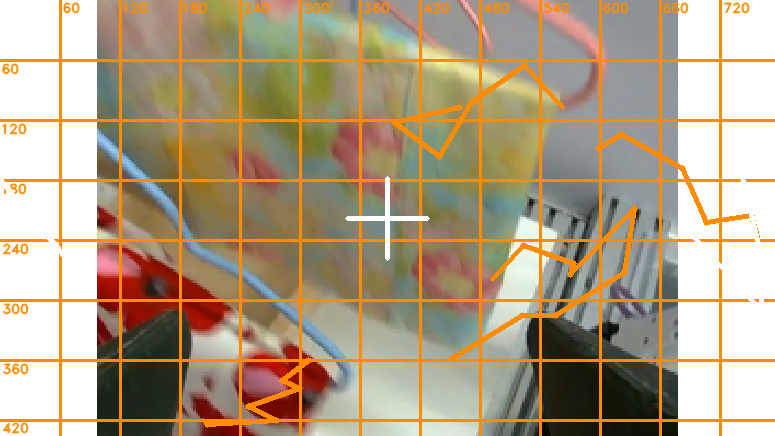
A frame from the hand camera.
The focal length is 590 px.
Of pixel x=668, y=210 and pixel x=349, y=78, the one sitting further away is pixel x=668, y=210.
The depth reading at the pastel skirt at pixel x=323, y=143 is 26 centimeters.
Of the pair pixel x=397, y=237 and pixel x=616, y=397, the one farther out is pixel x=397, y=237.
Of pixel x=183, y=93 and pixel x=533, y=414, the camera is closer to pixel x=183, y=93.
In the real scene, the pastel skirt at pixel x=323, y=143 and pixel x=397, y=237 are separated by 6 centimeters, point to point.
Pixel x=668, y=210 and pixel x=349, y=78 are 62 centimeters apart.
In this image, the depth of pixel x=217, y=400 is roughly 23 centimeters.
